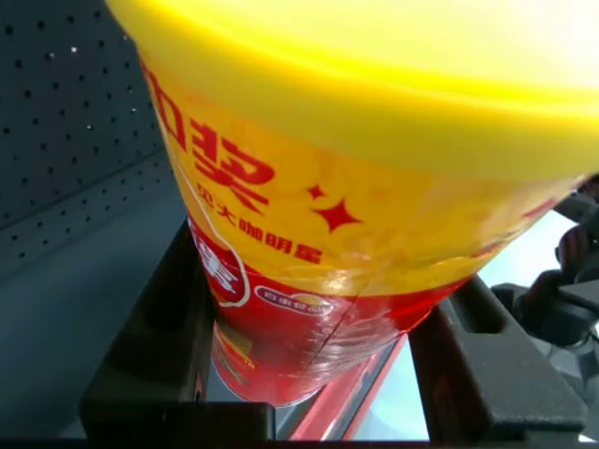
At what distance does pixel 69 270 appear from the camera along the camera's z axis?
0.371m

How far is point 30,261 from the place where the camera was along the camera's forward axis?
36.6 cm

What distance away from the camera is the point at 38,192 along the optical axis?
348 mm

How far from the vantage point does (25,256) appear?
1.184 ft

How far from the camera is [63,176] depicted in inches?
14.36

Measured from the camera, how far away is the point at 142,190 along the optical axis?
46.9cm

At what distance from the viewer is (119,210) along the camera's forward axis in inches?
17.59

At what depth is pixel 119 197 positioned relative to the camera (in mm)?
441
